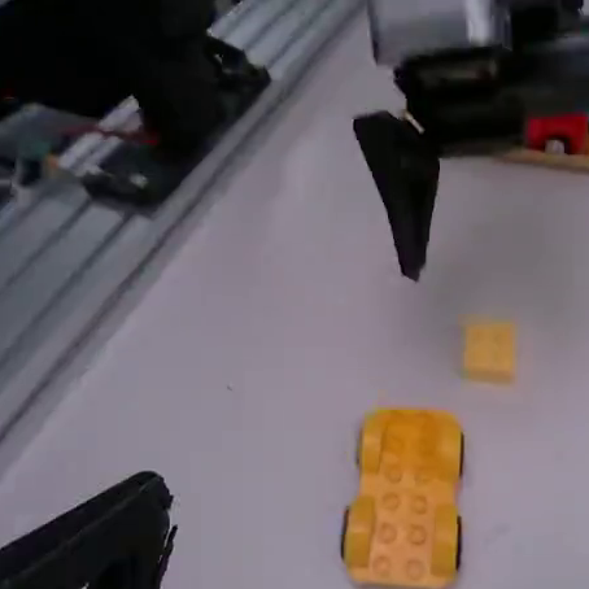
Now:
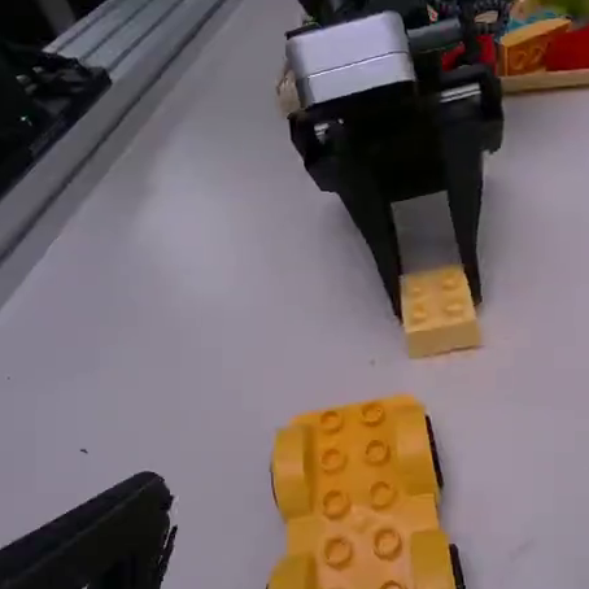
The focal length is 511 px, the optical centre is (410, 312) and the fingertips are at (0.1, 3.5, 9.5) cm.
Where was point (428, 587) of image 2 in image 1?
[440, 535]
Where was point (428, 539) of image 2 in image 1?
[446, 509]
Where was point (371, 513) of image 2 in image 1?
[414, 483]
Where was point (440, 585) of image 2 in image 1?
[447, 537]
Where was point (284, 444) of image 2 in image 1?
[371, 423]
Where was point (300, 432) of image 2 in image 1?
[382, 419]
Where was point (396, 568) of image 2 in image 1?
[423, 520]
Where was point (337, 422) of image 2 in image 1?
[404, 420]
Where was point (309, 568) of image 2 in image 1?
[373, 505]
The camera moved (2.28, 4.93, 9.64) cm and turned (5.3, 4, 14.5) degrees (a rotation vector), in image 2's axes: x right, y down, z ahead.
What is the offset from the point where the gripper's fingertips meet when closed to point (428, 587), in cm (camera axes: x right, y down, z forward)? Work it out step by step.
Match in image 1: (440, 535)
Lens distortion: small
Without the rotation = (440, 535) rotated by (-5.3, -4, -14.5) degrees = (468, 581)
Parallax in x = 468 − 428 = 40 px
Pixels from centre = 468 − 410 = 58 px
Depth = (focal length × move right − pixels from centre × move ahead) ÷ parallax = (511 × 2.28 − 58 × 9.64) ÷ 40 = (1165.08 − 559.12) ÷ 40 = 605.96 ÷ 40 = 15.1 cm
Right of the camera = (x − centre x) × depth ÷ focal length = (428 − 410) × 15.1 ÷ 511 = 0.5 cm
Down from the camera = (y − centre y) × depth ÷ focal length = (587 − 312) × 15.1 ÷ 511 = 8.1 cm
From the fingertips = (right, down, depth) − fingertips = (0.5, 8.1, 15.1) − (0.1, 3.5, 9.5) = (0.4, 4.6, 5.6) cm
Between the fingers? no
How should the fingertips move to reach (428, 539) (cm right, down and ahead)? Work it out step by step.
Match in image 1: (446, 509)
Lens distortion: small
Without the rotation = (446, 509) rotated by (-5.3, -4, -14.5) degrees = (467, 552)
Parallax in x = 467 − 428 = 39 px
Pixels from centre = 467 − 410 = 57 px
Depth = (focal length × move right − pixels from centre × move ahead) ÷ parallax = (511 × 2.28 − 57 × 9.64) ÷ 39 = (1165.08 − 549.48) ÷ 39 = 615.6 ÷ 39 = 15.8 cm
Right of the camera = (x − centre x) × depth ÷ focal length = (428 − 410) × 15.8 ÷ 511 = 0.6 cm
Down from the camera = (y − centre y) × depth ÷ focal length = (539 − 312) × 15.8 ÷ 511 = 7.0 cm
From the fingertips = (right, down, depth) − fingertips = (0.6, 7.0, 15.8) − (0.1, 3.5, 9.5) = (0.5, 3.5, 6.3) cm
Between the fingers? no
